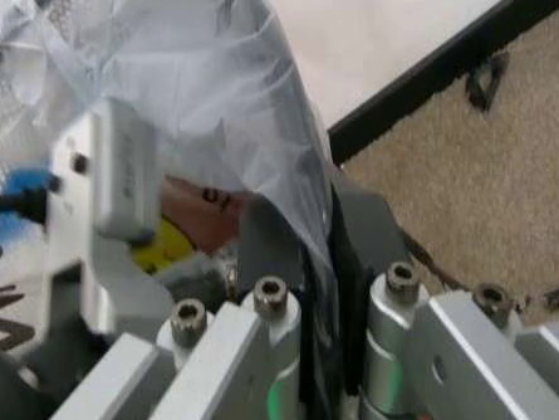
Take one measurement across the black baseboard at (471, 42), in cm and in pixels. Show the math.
Physical span ≈ 4.7 cm
Opposite edges: (463, 31), (484, 60)
Apparent span = √((484 - 463)² + (60 - 31)²) = 36 px
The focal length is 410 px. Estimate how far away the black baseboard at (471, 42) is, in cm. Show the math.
Depth = focal length · physical span / apparent span = 410 · 4.7 / 36 = 53.5 cm
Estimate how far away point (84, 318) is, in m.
0.137
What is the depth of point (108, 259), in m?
0.144
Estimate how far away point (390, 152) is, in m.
0.540
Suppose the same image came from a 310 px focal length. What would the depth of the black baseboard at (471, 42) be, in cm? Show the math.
Depth = focal length · physical span / apparent span = 310 · 4.7 / 36 = 40.5 cm
